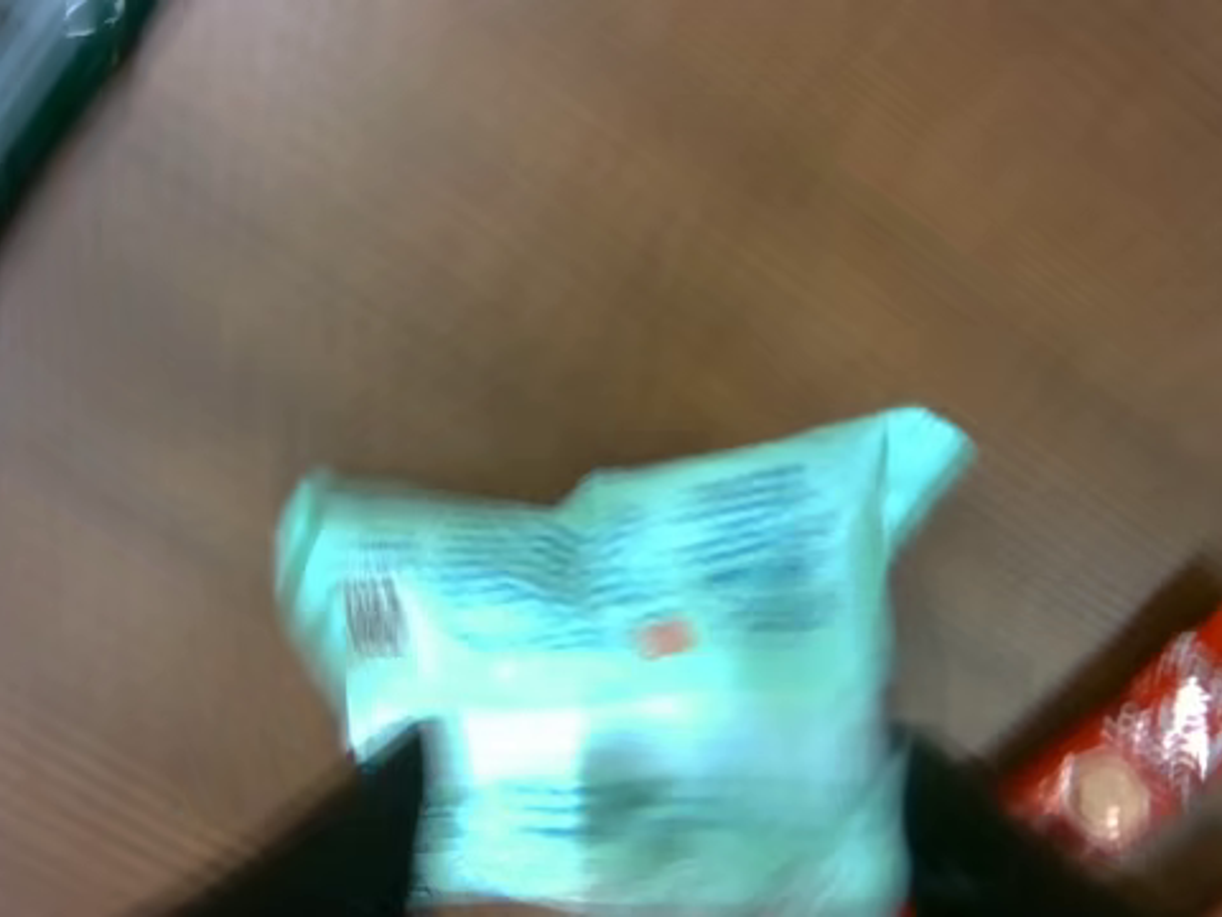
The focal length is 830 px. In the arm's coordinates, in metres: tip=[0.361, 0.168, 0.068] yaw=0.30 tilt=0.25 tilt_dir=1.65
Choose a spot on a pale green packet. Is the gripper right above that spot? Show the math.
Pale green packet: pixel (630, 635)
Where the gripper would land: (647, 597)
Offset right in the image ≈ -0.003 m
Offset up in the image ≈ -0.006 m
Image right, in the arm's axes = (cos(yaw), sin(yaw)) = (cos(0.30), sin(0.30)) = (0.955, 0.296)
Image up, in the arm's axes = (-sin(yaw), cos(yaw)) = (-0.296, 0.955)
Move = offset right × image right + offset up × image up = -0.003 × (0.955, 0.296) + (-0.006) × (-0.296, 0.955) = (-0.001, -0.007) m
Goal = tip + move = (0.361, 0.168) + (-0.001, -0.007) = (0.360, 0.161) m
Distance to move = √((-0.001)² + (-0.007)²) = 0.007 m
Lined up (within 0.02 m)? 0.007 < 0.02, so yes
